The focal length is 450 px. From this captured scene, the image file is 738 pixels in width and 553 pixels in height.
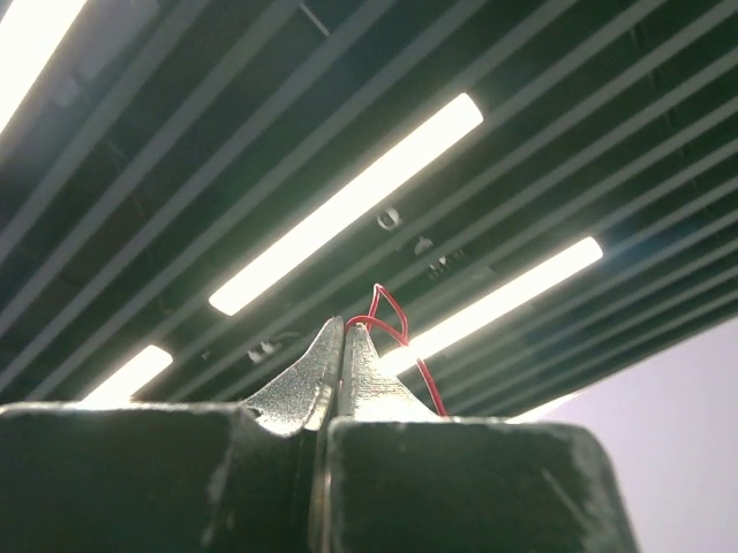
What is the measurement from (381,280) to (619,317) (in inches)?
40.03

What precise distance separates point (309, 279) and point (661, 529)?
4.186ft

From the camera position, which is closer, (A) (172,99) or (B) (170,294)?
(A) (172,99)

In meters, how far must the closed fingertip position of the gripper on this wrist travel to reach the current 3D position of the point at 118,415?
0.116

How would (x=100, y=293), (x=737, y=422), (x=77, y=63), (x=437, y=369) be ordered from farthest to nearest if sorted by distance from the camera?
1. (x=437, y=369)
2. (x=100, y=293)
3. (x=77, y=63)
4. (x=737, y=422)

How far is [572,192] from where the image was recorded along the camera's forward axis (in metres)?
1.475

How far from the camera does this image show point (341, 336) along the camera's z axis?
12.8 cm

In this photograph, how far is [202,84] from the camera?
1.192 metres

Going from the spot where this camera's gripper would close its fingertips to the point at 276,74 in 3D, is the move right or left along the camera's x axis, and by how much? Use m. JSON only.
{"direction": "left", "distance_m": 0.237}

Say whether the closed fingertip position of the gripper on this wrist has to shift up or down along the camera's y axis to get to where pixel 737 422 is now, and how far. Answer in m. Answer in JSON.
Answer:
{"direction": "down", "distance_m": 0.174}

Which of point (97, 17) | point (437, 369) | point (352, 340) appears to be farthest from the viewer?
point (437, 369)

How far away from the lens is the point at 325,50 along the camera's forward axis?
3.761ft

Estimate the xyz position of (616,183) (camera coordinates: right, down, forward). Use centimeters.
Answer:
(79.4, -30.5, 142.8)

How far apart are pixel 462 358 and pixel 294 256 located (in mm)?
887

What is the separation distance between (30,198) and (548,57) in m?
1.609

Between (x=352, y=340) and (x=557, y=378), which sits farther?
(x=557, y=378)

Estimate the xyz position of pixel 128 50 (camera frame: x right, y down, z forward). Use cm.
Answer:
(-63.3, -60.8, 118.3)

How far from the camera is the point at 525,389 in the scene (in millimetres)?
2093

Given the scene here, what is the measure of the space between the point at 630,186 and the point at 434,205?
654mm

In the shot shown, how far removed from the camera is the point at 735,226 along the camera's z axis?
1.564 metres

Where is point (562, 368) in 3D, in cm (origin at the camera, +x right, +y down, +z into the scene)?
(87.8, 40.0, 202.5)

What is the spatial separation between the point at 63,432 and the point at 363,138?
1.370m

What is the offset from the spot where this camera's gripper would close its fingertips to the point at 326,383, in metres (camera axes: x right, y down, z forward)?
(-0.002, 0.004, -0.056)

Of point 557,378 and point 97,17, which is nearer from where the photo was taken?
point 97,17

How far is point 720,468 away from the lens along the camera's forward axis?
588mm

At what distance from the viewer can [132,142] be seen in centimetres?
131.3

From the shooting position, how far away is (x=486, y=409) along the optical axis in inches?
85.69
